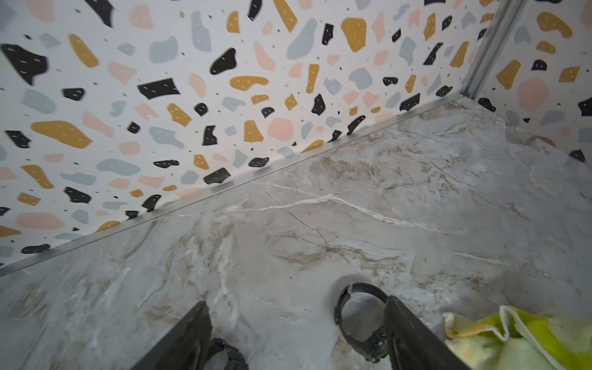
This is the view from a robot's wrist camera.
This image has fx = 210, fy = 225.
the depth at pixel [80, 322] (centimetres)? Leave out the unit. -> 33.5
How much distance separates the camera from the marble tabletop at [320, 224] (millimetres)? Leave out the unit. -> 368
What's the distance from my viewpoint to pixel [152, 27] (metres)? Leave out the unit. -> 0.278
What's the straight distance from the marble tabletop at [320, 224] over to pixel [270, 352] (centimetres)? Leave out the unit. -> 19.0
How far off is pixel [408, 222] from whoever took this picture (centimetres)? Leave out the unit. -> 34.4
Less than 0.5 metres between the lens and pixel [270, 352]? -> Yes.
